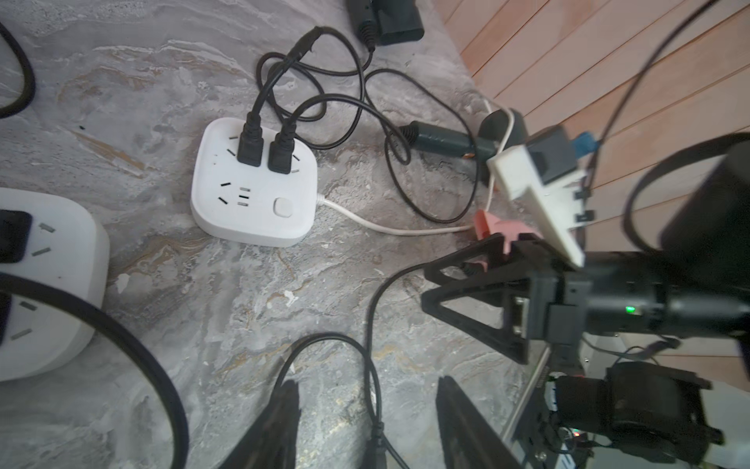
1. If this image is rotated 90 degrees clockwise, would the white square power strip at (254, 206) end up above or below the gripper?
above
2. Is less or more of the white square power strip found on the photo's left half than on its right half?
more
